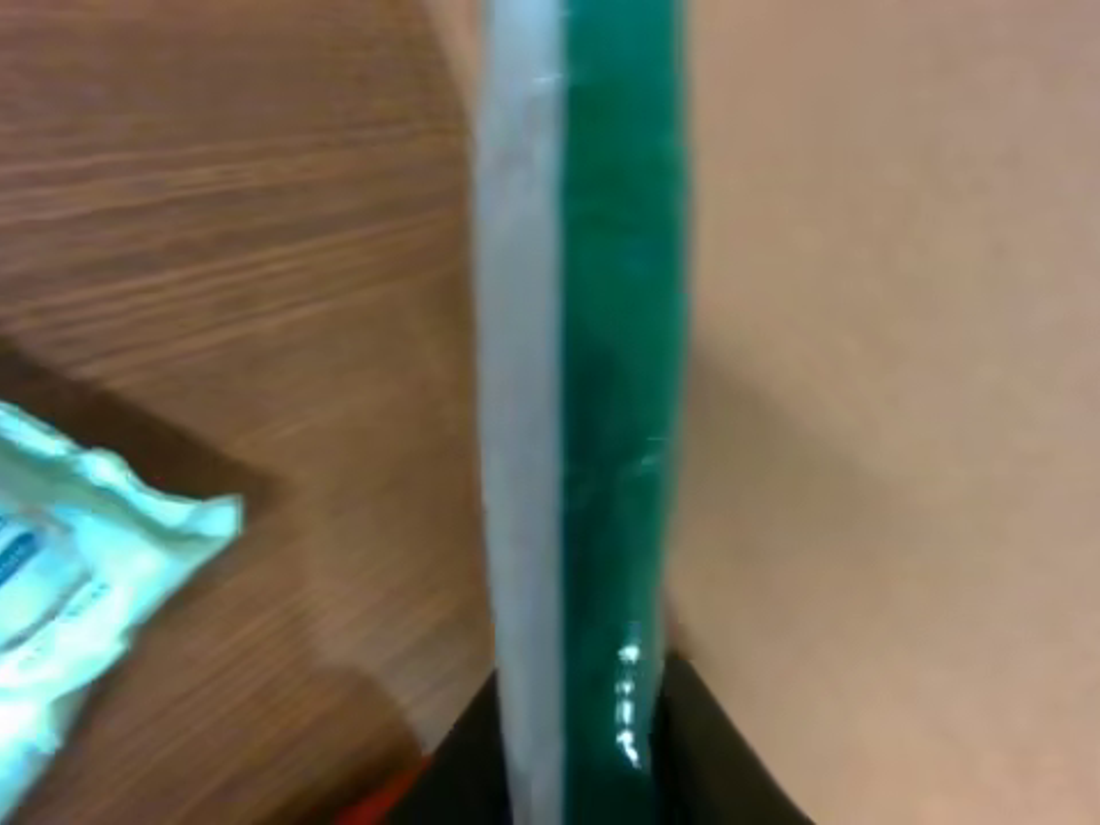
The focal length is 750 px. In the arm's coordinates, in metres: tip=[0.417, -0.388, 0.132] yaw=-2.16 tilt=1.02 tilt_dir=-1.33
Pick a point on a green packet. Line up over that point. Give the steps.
Green packet: pixel (37, 551)
Going straight down, the gripper lands at: (196, 639)
Error right in the image ≈ -0.042 m
Error up in the image ≈ 0.019 m
Image right, in the arm's axes = (cos(yaw), sin(yaw)) = (cos(-2.16), sin(-2.16)) = (-0.556, -0.831)
Image up, in the arm's axes = (-sin(yaw), cos(yaw)) = (0.831, -0.556)
Move = error right × image right + error up × image up = -0.042 × (-0.556, -0.831) + 0.019 × (0.831, -0.556) = (0.039, 0.024) m
New position = tip + move = (0.417, -0.388) + (0.039, 0.024) = (0.456, -0.364) m
Distance to move = √(0.039² + 0.024²) = 0.046 m
Lined up already (within 0.02 m)? 0.046 ≥ 0.02, so no
